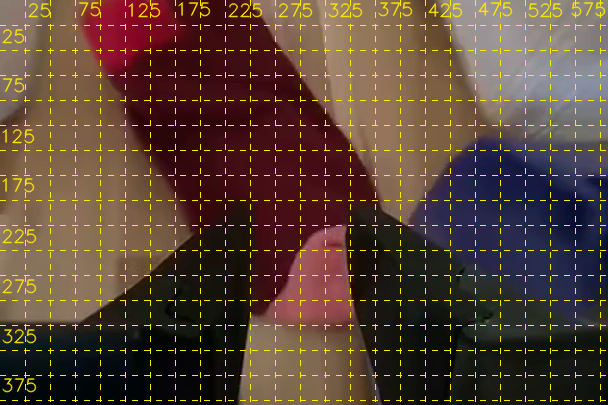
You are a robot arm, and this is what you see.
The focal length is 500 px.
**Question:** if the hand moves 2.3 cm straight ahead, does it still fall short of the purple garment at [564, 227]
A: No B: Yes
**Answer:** B

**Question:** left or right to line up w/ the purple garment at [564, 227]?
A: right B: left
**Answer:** A

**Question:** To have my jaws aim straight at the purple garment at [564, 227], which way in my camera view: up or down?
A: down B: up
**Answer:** A

